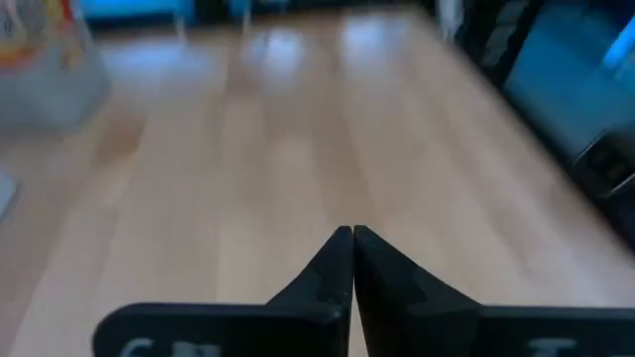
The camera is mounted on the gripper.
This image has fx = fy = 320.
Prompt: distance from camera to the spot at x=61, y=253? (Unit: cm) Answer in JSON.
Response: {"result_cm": 26.8}

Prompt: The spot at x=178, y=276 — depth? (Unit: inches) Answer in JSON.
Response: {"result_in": 10.0}

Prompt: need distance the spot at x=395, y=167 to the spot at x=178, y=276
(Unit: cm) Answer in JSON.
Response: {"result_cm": 21.8}

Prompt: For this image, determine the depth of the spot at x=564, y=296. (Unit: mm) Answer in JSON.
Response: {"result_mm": 237}

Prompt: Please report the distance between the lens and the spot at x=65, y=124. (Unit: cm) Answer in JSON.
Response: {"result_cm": 37.1}

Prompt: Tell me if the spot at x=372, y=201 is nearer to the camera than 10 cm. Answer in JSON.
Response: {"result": false}

